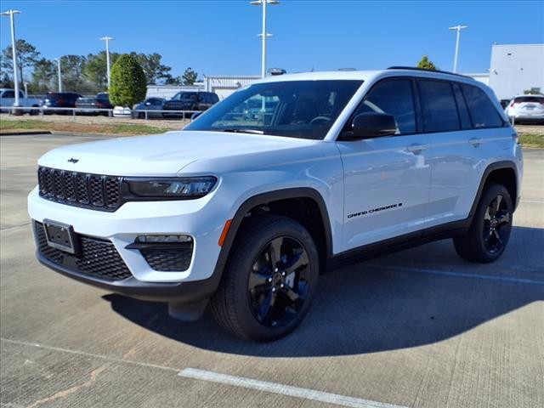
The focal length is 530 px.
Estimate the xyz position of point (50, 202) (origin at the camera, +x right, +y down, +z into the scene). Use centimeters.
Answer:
(-148, -1, 355)

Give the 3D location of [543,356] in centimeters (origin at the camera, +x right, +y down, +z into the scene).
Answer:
(177, 99, 346)

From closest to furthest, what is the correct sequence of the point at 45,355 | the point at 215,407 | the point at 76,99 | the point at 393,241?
the point at 215,407 < the point at 45,355 < the point at 393,241 < the point at 76,99

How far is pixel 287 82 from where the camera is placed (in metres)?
4.66

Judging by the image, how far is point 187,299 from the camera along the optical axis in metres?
3.11

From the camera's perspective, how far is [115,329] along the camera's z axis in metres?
3.85

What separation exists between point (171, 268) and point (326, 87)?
2.08 m

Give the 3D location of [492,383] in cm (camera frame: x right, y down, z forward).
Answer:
(130, 106, 313)

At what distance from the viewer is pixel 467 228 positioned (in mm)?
5199

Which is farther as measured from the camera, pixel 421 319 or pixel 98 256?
pixel 421 319

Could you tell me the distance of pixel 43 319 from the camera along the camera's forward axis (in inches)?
158

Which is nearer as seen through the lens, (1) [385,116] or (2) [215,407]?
(2) [215,407]

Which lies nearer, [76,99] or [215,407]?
[215,407]

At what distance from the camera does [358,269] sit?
17.3 feet

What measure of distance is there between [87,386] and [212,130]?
7.28 feet

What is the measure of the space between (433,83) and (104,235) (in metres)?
3.28

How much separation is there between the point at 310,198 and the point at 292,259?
0.44 m

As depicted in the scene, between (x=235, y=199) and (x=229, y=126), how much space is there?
1444mm

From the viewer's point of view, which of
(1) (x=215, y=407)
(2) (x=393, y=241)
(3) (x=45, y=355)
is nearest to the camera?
(1) (x=215, y=407)

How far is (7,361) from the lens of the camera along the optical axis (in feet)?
11.1

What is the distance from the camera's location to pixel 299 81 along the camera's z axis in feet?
15.1

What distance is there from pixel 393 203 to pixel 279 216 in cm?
115

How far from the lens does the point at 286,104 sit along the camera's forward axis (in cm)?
441
